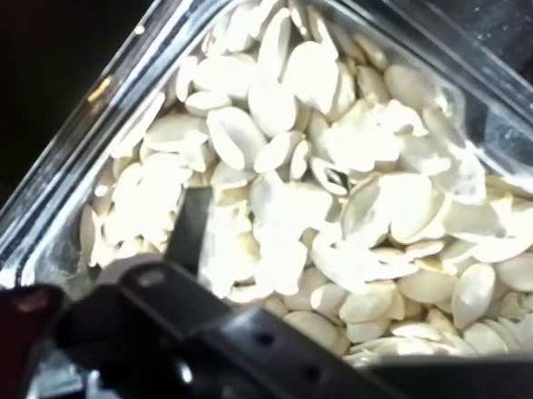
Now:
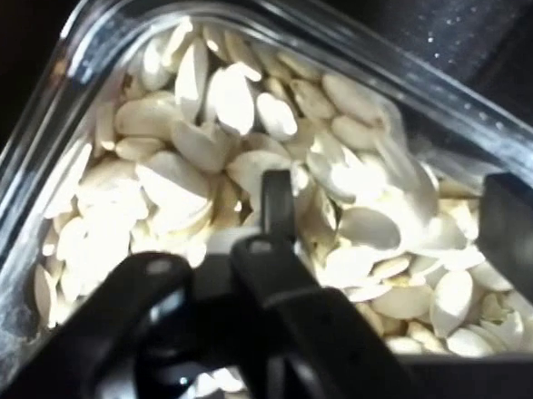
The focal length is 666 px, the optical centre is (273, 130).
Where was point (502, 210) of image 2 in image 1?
moved
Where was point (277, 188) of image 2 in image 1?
moved
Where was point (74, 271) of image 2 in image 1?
[100, 233]
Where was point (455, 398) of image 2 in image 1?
on the gripper
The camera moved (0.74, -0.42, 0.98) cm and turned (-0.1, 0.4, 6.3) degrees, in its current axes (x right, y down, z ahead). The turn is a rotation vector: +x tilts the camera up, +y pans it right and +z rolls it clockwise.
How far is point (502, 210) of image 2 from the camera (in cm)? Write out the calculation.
Same point in image 1: it moved, so can't triangulate
Estimated depth ≈ 15.5 cm
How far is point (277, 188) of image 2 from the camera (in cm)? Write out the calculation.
Same point in image 1: it moved, so can't triangulate
Estimated depth ≈ 15.3 cm
